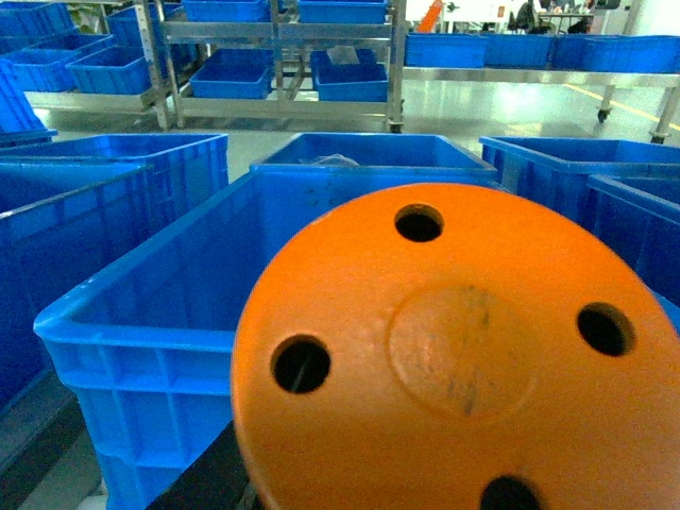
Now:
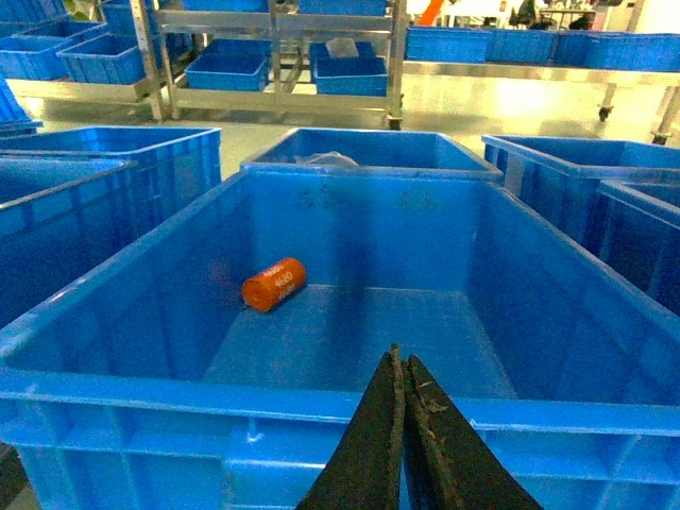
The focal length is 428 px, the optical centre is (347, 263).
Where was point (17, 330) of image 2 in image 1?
[76, 296]
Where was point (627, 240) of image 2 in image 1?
[615, 230]
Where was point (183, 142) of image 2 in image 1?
[193, 147]
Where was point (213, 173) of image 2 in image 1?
[220, 177]
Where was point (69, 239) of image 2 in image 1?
[94, 235]
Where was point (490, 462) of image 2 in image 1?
on the gripper
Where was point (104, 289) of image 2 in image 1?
[140, 268]
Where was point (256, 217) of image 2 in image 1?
[266, 214]
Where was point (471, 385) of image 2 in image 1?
hidden
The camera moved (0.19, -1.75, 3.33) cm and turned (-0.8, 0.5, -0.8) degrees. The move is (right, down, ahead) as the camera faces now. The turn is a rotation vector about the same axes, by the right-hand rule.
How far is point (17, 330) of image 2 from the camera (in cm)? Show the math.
In image 1: (76, 296)
Lens distortion: small
Corrected for the turn = (76, 296) rotated by (0.8, -0.5, 0.8) degrees = (71, 286)
Parallax in x = 71 - 17 = 54 px
Pixels from centre = 71 - 347 = -276 px
Depth = (focal length × move right - pixels from centre × move ahead) / parallax = (428 × 0.19 - (-276) × 3.33) / 54 = (81.32 - (-919.08)) / 54 = 1000.4 / 54 = 18.5 cm
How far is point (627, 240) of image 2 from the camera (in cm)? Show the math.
In image 1: (615, 230)
Lens distortion: small
Corrected for the turn = (615, 230) rotated by (0.8, -0.5, 0.8) degrees = (611, 228)
Parallax in x = 611 - 627 = -16 px
Pixels from centre = 611 - 347 = 264 px
Depth = (focal length × move right - pixels from centre × move ahead) / parallax = (428 × 0.19 - 264 × 3.33) / (-16) = (81.32 - 879.12) / (-16) = -797.8 / (-16) = 49.9 cm
